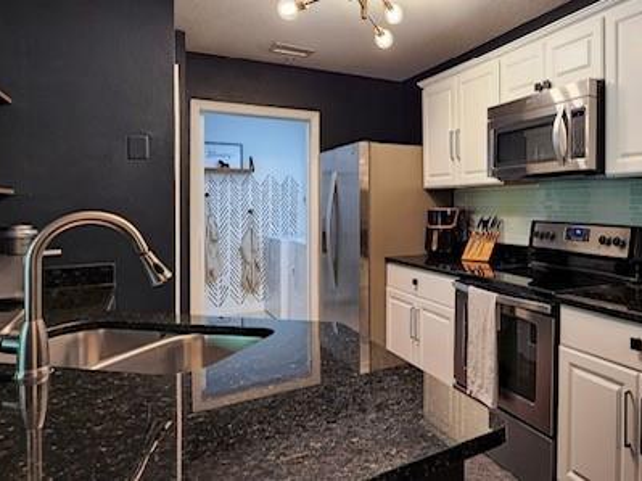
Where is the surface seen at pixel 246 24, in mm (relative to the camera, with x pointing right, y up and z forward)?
(-429, 1277, 3171)

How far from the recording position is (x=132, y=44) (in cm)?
250

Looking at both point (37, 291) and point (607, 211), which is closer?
point (37, 291)

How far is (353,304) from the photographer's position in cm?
358

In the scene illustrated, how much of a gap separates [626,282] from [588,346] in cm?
63

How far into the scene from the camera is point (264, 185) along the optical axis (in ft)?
20.0

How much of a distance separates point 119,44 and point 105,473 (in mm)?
2261

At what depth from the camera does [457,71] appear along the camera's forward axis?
10.2 ft

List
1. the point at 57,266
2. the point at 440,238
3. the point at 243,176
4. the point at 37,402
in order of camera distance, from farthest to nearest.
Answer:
the point at 243,176 → the point at 440,238 → the point at 57,266 → the point at 37,402

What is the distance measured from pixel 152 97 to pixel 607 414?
2320 mm

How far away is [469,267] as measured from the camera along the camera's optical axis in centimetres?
280

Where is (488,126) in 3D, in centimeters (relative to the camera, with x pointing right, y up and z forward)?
(91, 62, 279)

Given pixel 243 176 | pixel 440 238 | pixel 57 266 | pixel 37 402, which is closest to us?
pixel 37 402

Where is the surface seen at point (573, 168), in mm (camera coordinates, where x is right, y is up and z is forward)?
(1104, 317, 2199)

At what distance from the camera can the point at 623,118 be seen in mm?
2039

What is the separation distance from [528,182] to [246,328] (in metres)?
2.08

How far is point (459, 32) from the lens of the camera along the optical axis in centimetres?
321

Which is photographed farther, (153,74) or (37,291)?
(153,74)

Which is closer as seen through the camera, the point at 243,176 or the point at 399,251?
the point at 399,251

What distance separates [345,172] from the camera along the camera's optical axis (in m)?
3.62

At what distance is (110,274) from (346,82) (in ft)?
8.07

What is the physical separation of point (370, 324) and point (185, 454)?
2.85 metres

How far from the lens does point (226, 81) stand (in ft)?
12.5
